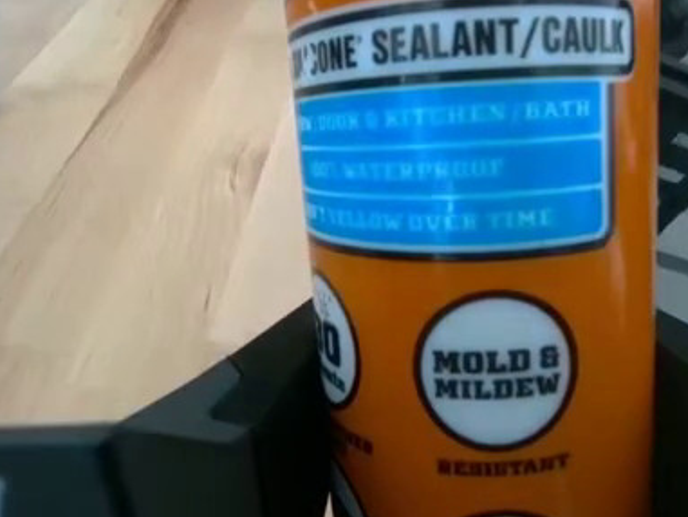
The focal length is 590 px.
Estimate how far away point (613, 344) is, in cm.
7.1
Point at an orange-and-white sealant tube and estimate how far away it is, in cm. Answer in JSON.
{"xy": [472, 8], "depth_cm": 6.2}
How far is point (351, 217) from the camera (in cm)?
7.1
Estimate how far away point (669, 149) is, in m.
0.62
